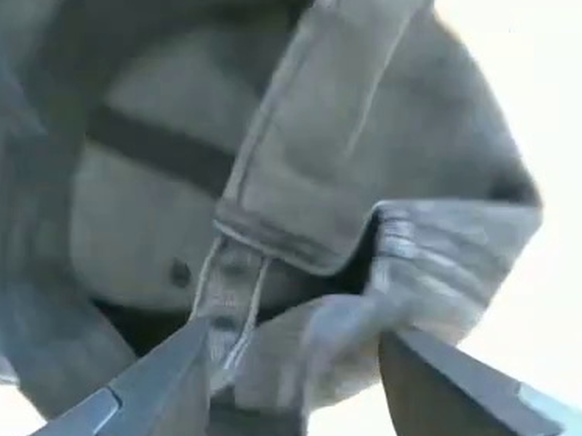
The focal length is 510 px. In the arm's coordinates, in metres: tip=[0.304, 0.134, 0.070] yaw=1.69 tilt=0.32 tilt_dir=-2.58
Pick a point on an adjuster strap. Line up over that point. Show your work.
Adjuster strap: pixel (227, 319)
Spot straight below the gripper: (317, 299)
Gap right in the image ~ -0.022 m
Gap up in the image ~ 0.003 m
Image right, in the arm's axes = (cos(yaw), sin(yaw)) = (cos(1.69), sin(1.69)) = (-0.119, 0.993)
Image up, in the arm's axes = (-sin(yaw), cos(yaw)) = (-0.993, -0.119)
Move = gap right * image right + gap up * image up = -0.022 * (-0.119, 0.993) + 0.003 * (-0.993, -0.119) = (0.000, -0.022) m
New position = tip + move = (0.304, 0.134) + (0.000, -0.022) = (0.304, 0.112) m
Distance to move = sqrt(0.000**2 + (-0.022)**2) = 0.022 m
Lined up already (within 0.02 m)? 0.022 >= 0.02, so no
